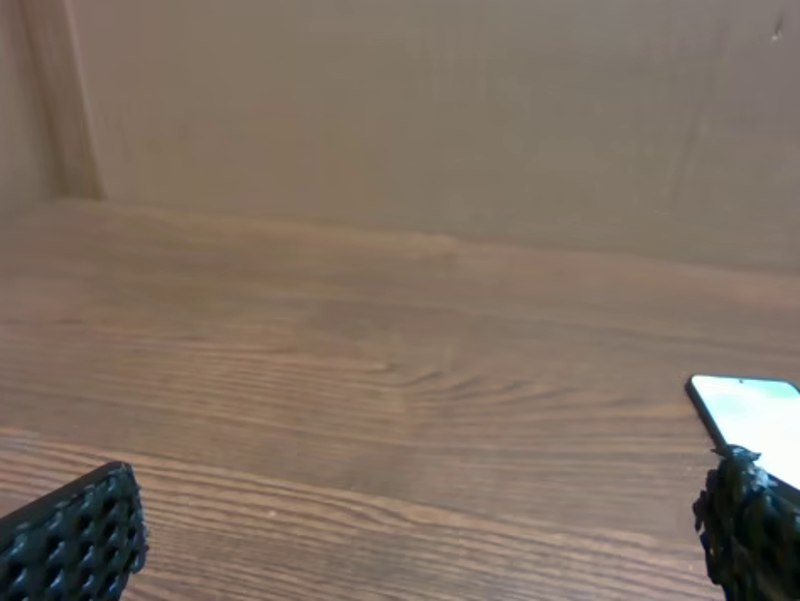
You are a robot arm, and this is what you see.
how much further does the gripper need to advance to be level with the phone
(Unit: millimeters) 220 millimeters
Give me the side offset to the phone, measured from the fingertips. (Unit: millimeters) 235 millimeters to the right
